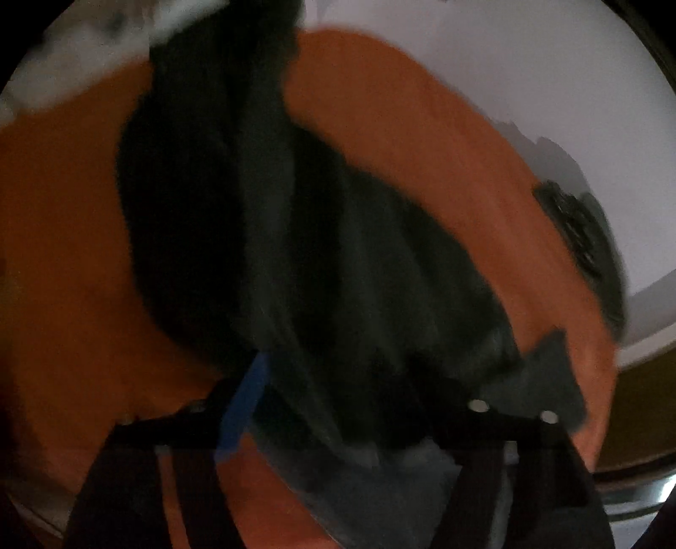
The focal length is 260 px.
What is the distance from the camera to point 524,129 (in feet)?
2.335

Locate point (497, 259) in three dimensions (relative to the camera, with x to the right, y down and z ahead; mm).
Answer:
(229, -33, 319)

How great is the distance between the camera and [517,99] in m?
0.653

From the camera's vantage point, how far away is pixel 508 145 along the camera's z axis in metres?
0.557

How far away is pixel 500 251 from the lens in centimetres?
32.7

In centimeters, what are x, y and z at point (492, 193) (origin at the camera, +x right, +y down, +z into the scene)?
(27.8, -16.0, 38.6)

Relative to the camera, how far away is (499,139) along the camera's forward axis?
0.545m

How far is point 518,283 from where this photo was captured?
1.050ft

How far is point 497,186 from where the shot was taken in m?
0.406

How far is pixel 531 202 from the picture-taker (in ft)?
1.451

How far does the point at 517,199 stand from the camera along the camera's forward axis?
0.419m

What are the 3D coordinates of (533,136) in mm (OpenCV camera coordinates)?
(797, -596, 700)
